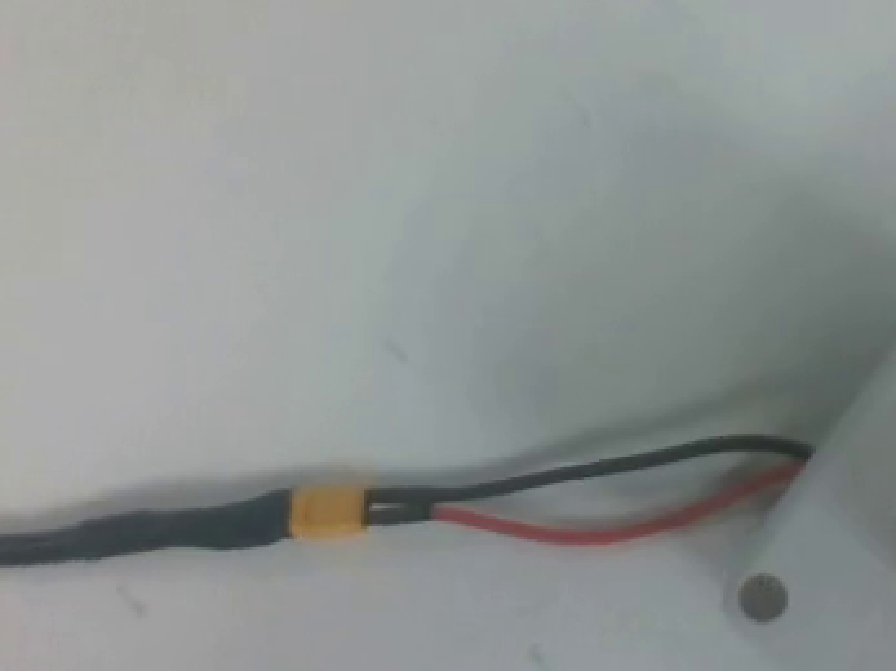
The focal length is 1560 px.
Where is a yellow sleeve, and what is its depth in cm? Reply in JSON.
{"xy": [326, 512], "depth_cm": 31.6}
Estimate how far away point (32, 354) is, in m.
0.34
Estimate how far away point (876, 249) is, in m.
0.30
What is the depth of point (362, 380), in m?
0.32
